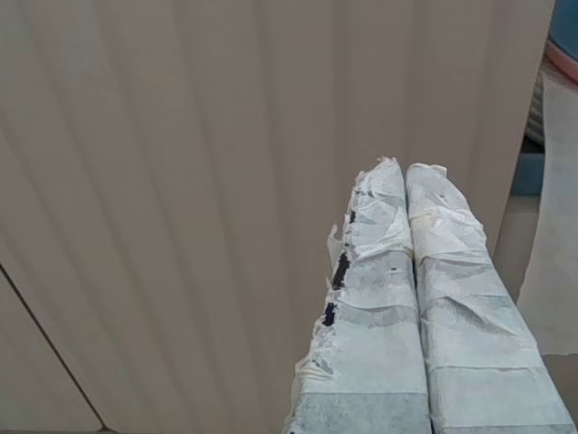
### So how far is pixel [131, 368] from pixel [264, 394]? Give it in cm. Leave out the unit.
14.0

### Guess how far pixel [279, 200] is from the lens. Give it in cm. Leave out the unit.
42.9

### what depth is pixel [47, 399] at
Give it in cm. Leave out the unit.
70.4

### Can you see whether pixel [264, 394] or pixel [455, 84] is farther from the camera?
pixel [264, 394]

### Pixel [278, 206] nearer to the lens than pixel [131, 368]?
Yes

